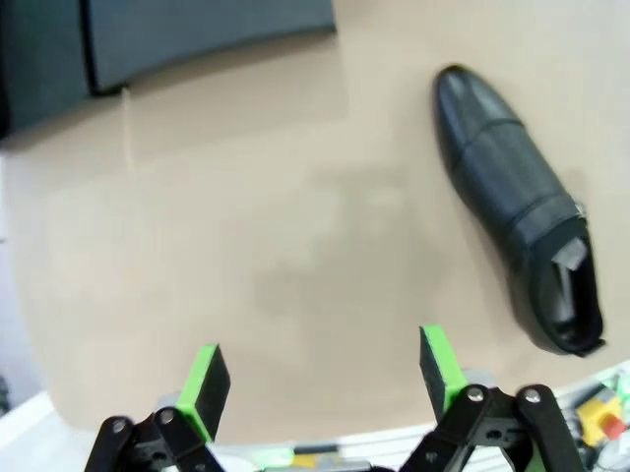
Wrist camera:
**Question:** Next: the point at (438, 215) or the point at (459, 144), which is closer to the camera? Answer in a sentence.
**Answer:** Of the point at (438, 215) and the point at (459, 144), the one in front from the camera's view is the point at (459, 144).

**Question:** Next: the point at (587, 244) or the point at (175, 257), which is closer to the camera? Answer in a sentence.
**Answer:** Of the point at (587, 244) and the point at (175, 257), the one in front from the camera's view is the point at (587, 244).

**Question:** Next: the point at (157, 29) or the point at (332, 59), which is closer to the camera? Answer in a sentence.
**Answer:** Of the point at (157, 29) and the point at (332, 59), the one in front from the camera's view is the point at (157, 29).

**Question:** is the point at (437, 219) closer than 190 millimeters to the camera
(Y/N)
**Answer:** N.

